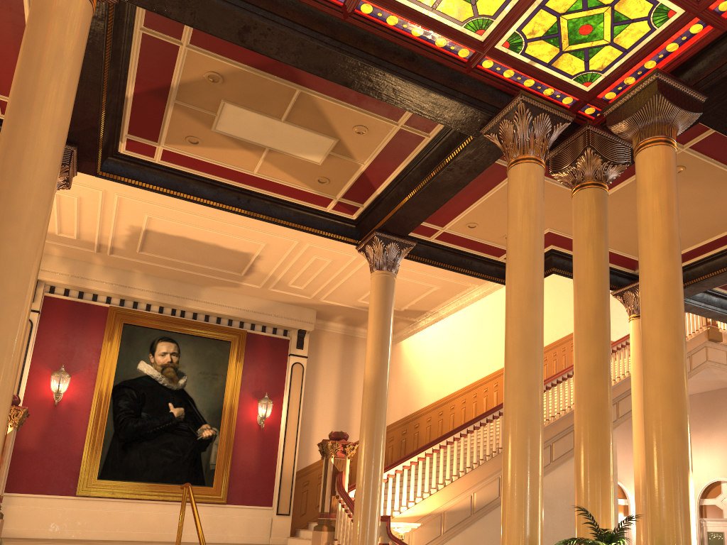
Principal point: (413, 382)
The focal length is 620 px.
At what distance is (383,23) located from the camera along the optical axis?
5.37 metres

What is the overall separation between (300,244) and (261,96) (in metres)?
3.67

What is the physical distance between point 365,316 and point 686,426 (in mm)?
9043

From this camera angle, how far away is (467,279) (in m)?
11.1

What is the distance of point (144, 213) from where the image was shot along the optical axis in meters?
9.15

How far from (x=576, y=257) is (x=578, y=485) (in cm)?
225

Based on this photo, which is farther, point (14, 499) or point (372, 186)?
point (14, 499)

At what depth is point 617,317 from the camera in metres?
18.2

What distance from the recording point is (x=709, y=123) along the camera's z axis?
6.04 m

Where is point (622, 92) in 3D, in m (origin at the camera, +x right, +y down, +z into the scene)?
(2.04, -2.86, 6.08)

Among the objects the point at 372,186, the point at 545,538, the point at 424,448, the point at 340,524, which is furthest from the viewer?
the point at 545,538

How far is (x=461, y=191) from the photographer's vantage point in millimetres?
8001

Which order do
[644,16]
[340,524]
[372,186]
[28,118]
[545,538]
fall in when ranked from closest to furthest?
[28,118]
[644,16]
[372,186]
[340,524]
[545,538]

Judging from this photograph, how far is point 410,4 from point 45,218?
3367 mm

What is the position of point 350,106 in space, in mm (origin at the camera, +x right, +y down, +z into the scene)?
(-686, -2883, 6454)

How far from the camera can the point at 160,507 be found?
36.7ft

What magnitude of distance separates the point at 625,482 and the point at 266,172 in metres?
13.3

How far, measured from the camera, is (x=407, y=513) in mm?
9537

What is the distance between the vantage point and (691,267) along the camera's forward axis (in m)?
9.81

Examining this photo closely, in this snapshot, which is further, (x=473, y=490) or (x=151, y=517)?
(x=151, y=517)

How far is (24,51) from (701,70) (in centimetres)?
539

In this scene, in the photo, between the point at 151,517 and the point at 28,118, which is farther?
the point at 151,517

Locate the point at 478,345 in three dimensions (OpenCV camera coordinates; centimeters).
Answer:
(165, -94, 1557)
